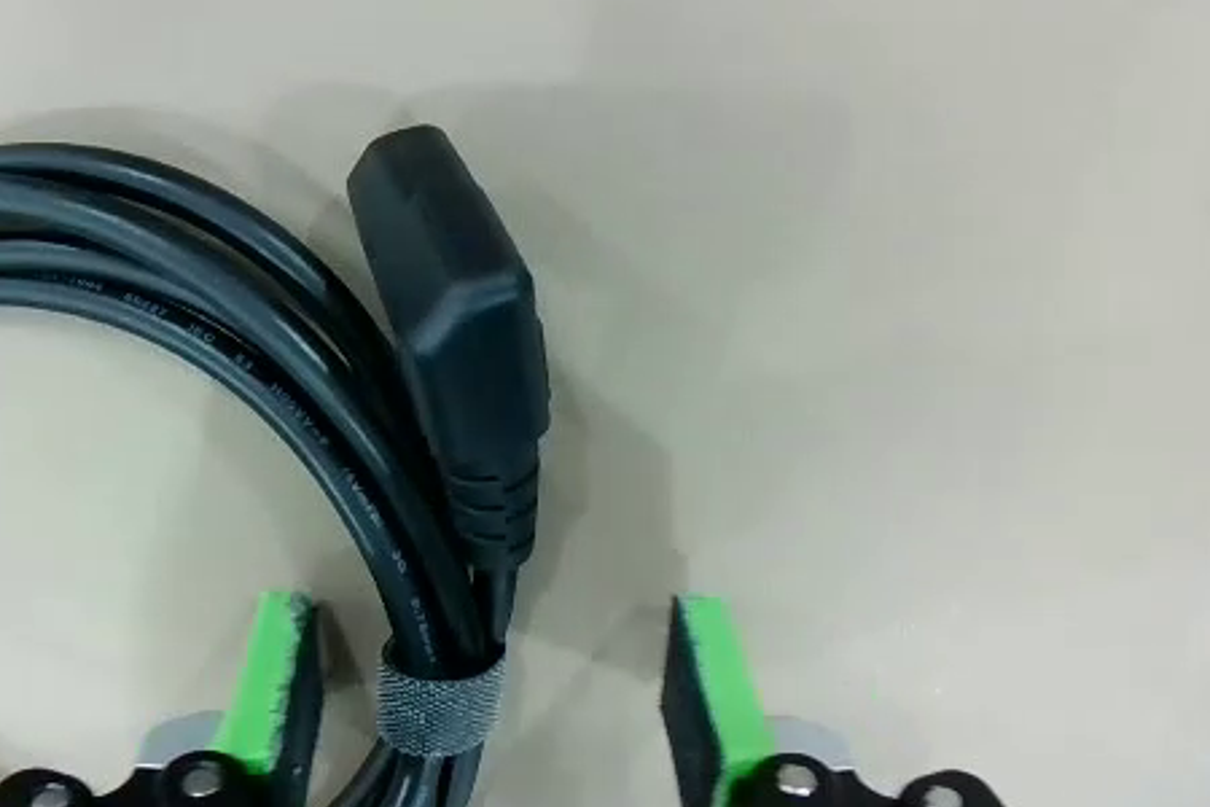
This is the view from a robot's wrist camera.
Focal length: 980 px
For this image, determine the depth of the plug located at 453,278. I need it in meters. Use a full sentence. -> The z-distance from the camera to the plug located at 453,278 is 0.107 m.
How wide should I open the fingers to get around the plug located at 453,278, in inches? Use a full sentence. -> The width across the plug located at 453,278 works out to 0.7 in.
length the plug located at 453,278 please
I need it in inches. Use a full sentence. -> The longest visible dimension of the plug located at 453,278 is 2.3 in.
